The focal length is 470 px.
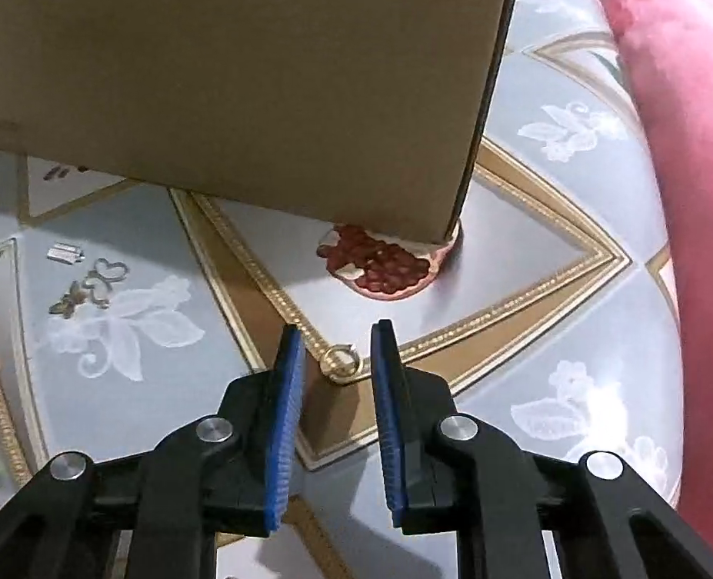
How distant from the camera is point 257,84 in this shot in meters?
0.124

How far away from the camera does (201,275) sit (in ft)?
0.516

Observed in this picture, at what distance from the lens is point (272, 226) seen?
170 millimetres

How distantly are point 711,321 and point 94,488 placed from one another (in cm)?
19.4

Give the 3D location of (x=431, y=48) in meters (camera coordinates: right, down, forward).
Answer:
(0.019, -0.058, 0.103)

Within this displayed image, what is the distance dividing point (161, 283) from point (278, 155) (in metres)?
0.060

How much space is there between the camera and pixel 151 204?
0.570ft

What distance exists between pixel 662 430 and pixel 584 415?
0.032m

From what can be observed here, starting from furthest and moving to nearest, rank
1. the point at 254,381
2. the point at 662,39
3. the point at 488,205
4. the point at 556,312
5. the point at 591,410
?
the point at 662,39 > the point at 488,205 > the point at 556,312 > the point at 591,410 > the point at 254,381

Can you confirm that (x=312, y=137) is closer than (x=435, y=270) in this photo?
Yes

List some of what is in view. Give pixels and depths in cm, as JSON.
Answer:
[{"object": "box", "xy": [211, 42], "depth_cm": 11.4}, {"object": "fruit-print table", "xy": [557, 257], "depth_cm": 16.0}, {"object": "small silver clip", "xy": [67, 251], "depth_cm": 16.0}]

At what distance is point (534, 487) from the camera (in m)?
0.066

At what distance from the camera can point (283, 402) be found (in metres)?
0.087

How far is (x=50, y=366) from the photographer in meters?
0.134

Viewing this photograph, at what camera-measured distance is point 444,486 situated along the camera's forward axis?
0.073m

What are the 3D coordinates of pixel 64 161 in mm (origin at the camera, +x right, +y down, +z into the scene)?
(-136, -56, 184)

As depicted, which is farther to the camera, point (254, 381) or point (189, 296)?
point (189, 296)

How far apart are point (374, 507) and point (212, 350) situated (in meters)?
0.068
